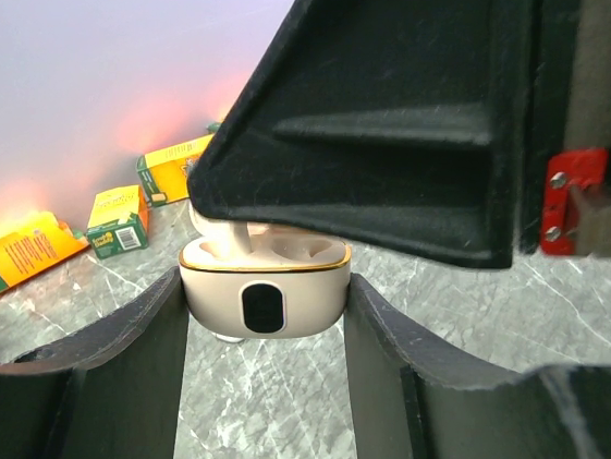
Please tell me whether the spot at [165, 254] or the spot at [597, 346] is farther from the camera.
1) the spot at [597, 346]
2) the spot at [165, 254]
2)
Please verify whether the lens is less than 0.2 m from the spot at [214, 297].
1) No
2) Yes
2)
For this image, determine the depth of the spot at [599, 89].
1) 0.040 m
2) 0.063 m
2)
Less than 0.4 m from the camera: is that where the spot at [183, 206] is?
1) No
2) Yes
1)
